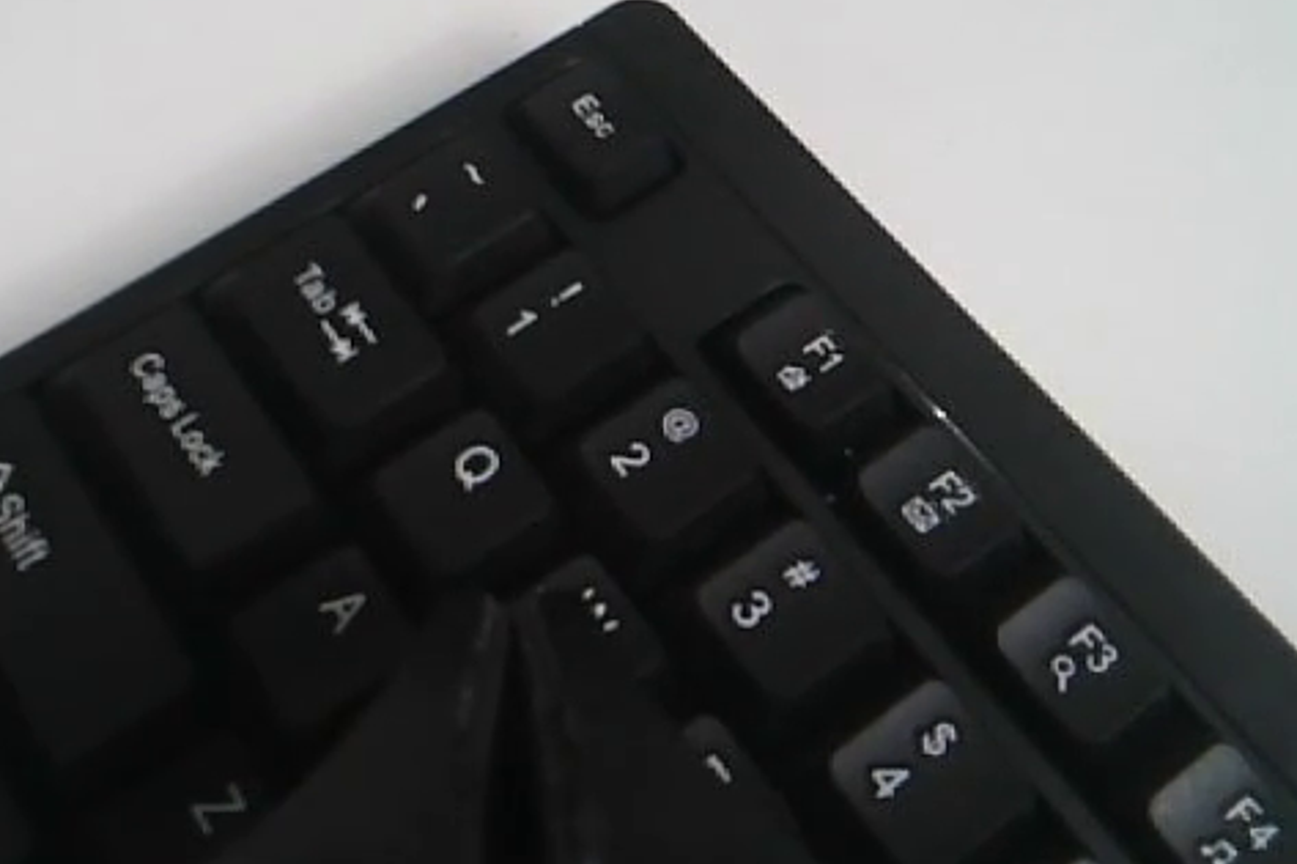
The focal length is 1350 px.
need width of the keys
The real width of the keys is roughly 0.014 metres.

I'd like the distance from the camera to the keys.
The camera is separated from the keys by 0.137 metres.

